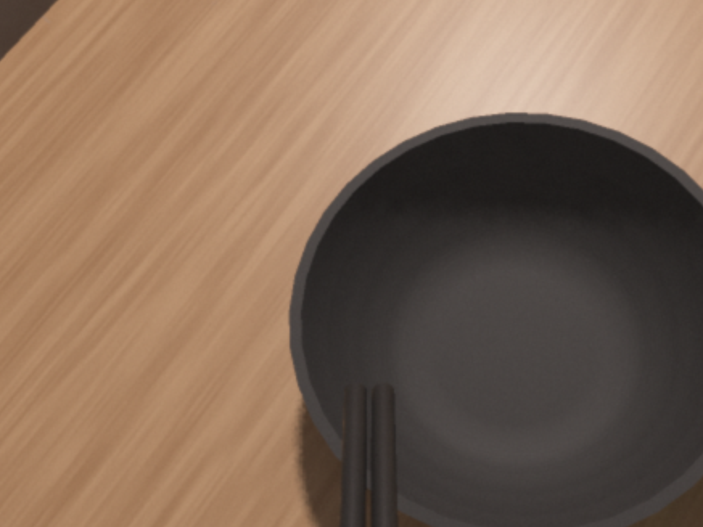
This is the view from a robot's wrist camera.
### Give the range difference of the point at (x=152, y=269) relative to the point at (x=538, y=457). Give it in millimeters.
approx. 45 millimeters

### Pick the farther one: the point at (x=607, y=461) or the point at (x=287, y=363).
the point at (x=287, y=363)

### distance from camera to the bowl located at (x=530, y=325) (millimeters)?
approx. 223 millimeters

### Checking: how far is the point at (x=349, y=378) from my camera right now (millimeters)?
approx. 211 millimeters

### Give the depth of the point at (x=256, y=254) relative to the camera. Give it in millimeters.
approx. 248 millimeters

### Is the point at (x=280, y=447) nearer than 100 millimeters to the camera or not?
nope

